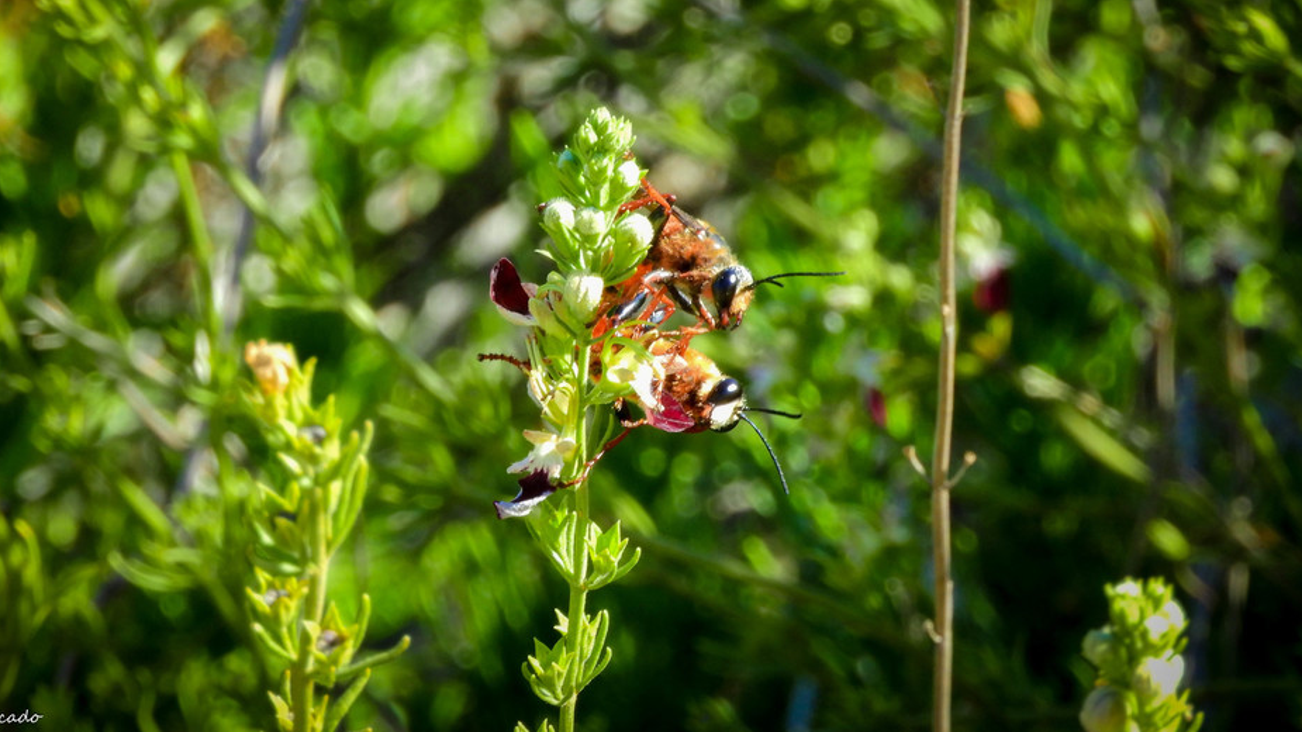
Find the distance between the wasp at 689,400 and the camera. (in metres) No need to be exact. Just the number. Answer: 0.19
